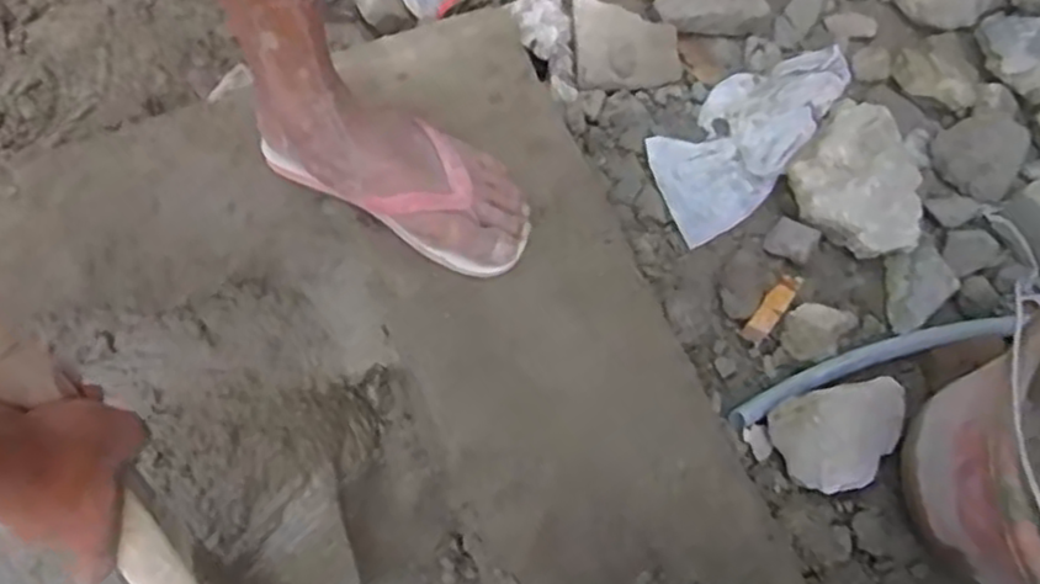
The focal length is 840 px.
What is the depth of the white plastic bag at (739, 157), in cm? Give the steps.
Opposite edges: (666, 205), (847, 62)
Physical span ~ 21.7 cm
Span in pixels = sqrt((847 - 666)**2 + (205 - 62)**2) = 231 px
Depth = focal length * physical span / span in pixels = 840 * 21.7 / 231 = 78.9 cm
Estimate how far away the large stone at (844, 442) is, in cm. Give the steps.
Opposite edges: (768, 430), (902, 430)
Physical span ~ 10.4 cm
Span in pixels = 902 - 768 = 134 px
Depth = focal length * physical span / span in pixels = 840 * 10.4 / 134 = 65.2 cm
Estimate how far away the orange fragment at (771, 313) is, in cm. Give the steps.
Opposite edges: (794, 276), (749, 341)
Physical span ~ 6.7 cm
Span in pixels = sqrt((794 - 749)**2 + (341 - 276)**2) = 79 px
Depth = focal length * physical span / span in pixels = 840 * 6.7 / 79 = 71.2 cm
